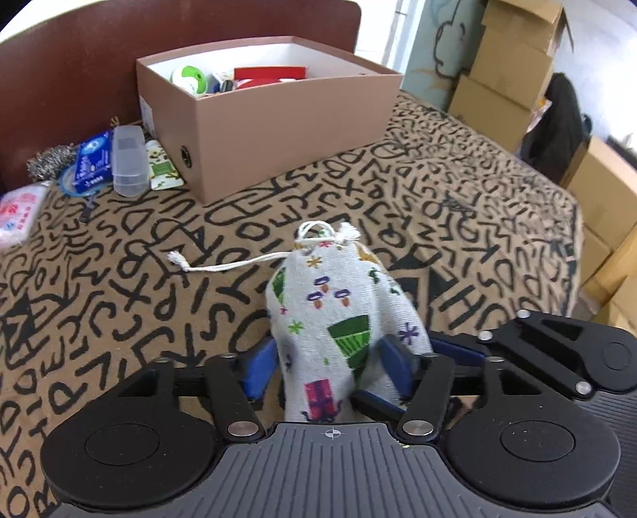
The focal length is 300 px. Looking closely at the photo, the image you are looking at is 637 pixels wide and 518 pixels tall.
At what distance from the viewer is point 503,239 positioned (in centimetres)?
32.8

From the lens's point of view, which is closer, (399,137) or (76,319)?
(76,319)

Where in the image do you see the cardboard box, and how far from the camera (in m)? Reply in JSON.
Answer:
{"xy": [279, 132], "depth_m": 0.290}

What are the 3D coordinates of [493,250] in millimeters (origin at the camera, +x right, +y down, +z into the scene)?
(190, -21, 310)

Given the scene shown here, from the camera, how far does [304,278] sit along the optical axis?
147mm

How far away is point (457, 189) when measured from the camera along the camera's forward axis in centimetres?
39.4

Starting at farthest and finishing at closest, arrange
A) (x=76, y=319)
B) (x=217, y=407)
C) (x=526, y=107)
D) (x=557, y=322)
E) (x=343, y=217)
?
(x=526, y=107) → (x=343, y=217) → (x=76, y=319) → (x=557, y=322) → (x=217, y=407)

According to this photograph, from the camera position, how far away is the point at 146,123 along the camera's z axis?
0.36m

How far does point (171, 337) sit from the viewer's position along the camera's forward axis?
0.614ft

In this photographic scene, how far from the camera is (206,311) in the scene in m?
0.21

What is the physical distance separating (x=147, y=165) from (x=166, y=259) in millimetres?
137

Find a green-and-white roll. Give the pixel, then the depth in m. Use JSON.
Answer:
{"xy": [189, 78], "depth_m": 0.307}

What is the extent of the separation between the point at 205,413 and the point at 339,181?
0.29 m

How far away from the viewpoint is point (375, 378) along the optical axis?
0.435ft

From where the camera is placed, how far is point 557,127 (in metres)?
1.40

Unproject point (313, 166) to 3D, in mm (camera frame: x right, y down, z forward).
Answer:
(-21, -131, 365)

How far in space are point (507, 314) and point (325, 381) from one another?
0.21 m

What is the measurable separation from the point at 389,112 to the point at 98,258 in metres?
0.42
